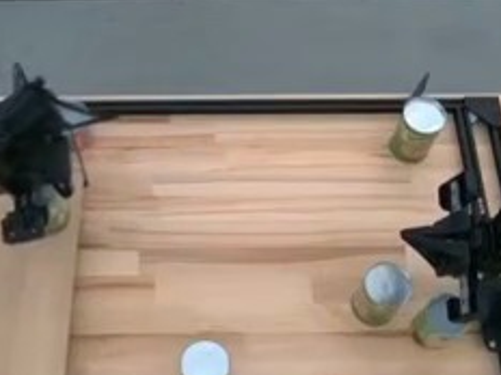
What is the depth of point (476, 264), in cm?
81.7
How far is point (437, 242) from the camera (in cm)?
80.7
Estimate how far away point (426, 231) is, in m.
0.814
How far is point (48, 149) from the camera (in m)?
0.889
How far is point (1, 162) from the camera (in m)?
0.830
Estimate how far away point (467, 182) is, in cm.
83.1
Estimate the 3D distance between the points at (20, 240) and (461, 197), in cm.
56.1
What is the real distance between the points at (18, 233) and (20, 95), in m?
0.189
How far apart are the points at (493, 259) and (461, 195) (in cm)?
9.5
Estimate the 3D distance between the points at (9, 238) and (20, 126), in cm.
16.3
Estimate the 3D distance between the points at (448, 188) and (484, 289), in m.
0.161
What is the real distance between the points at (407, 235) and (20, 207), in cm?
49.0
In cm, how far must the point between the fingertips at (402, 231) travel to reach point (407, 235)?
0.7
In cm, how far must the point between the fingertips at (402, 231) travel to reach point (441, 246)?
4.8
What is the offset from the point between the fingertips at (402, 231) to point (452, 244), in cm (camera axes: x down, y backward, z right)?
1.5, 0.5, 5.7
